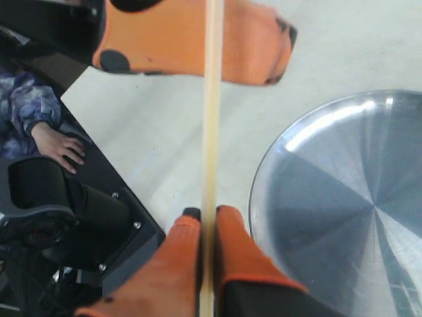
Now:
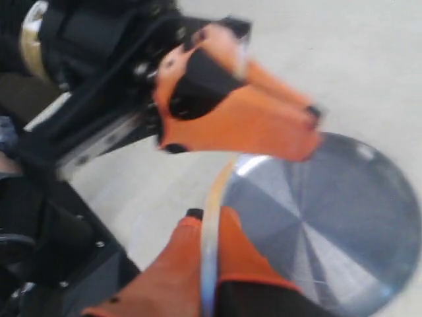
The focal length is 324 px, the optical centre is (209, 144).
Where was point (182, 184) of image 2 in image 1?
[223, 158]
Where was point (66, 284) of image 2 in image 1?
[104, 267]
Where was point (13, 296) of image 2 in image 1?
[54, 277]
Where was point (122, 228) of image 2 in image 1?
[159, 207]
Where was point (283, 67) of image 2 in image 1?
[344, 9]
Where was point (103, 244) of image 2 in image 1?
[139, 226]
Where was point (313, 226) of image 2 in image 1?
[390, 213]
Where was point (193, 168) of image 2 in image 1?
[235, 140]
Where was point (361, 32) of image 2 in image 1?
out of view
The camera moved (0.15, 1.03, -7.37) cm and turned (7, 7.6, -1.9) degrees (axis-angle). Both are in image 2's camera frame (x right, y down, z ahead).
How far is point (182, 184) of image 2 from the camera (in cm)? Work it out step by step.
Same point in image 1: (223, 158)
Lens distortion: small
Without the rotation = (223, 158) rotated by (-7, -7.6, 1.9) degrees = (179, 198)
Parallax in y = 198 - 184 = 14 px
Pixels from centre = 198 - 144 = 54 px
Depth = (focal length * move down - pixels from centre * move ahead) / parallax = (324 * 1.03 - 54 * (-7.37)) / 14 = (333.72 - (-397.98)) / 14 = 731.7 / 14 = 52.3 cm
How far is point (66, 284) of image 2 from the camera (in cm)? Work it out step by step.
Same point in image 1: (104, 267)
Lens distortion: small
Without the rotation = (104, 267) rotated by (-7, -7.6, 1.9) degrees = (41, 319)
Parallax in y = 319 - 284 = 35 px
Pixels from centre = 319 - 144 = 175 px
Depth = (focal length * move down - pixels from centre * move ahead) / parallax = (324 * 1.03 - 175 * (-7.37)) / 35 = (333.72 - (-1289.75)) / 35 = 1623.47 / 35 = 46.4 cm
